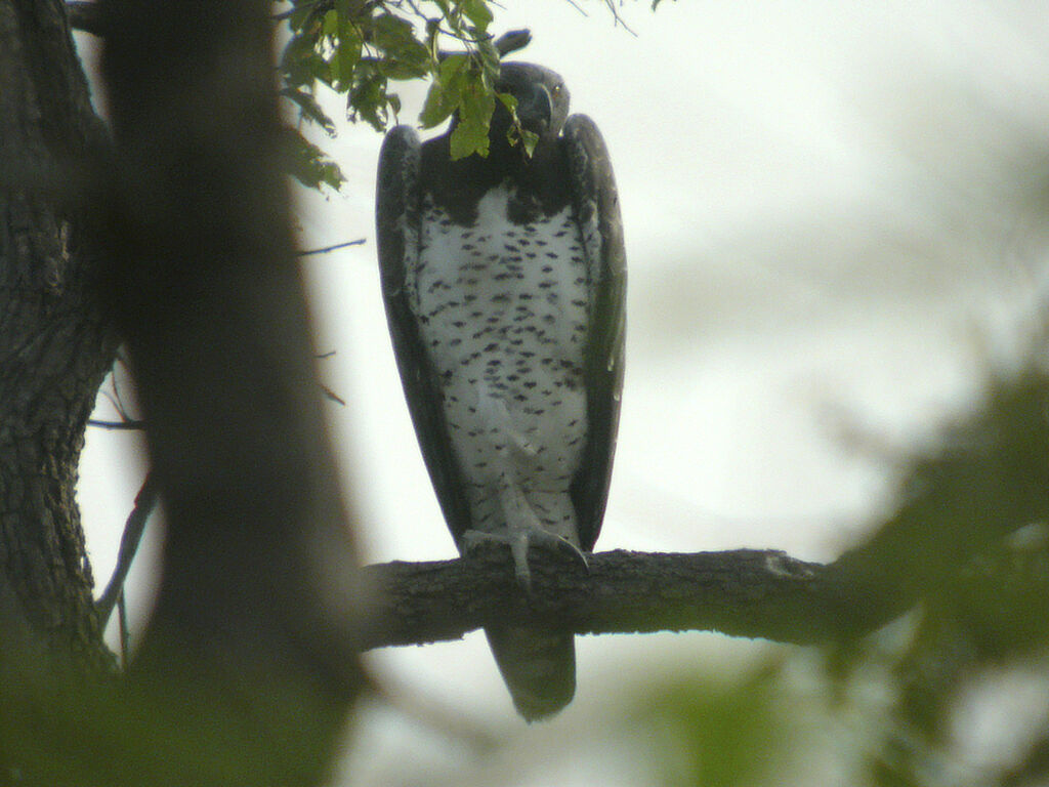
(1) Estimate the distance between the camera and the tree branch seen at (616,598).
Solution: 6.2 ft.
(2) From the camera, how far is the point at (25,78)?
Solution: 5.6 ft.
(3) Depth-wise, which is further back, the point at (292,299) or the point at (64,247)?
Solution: The point at (64,247).
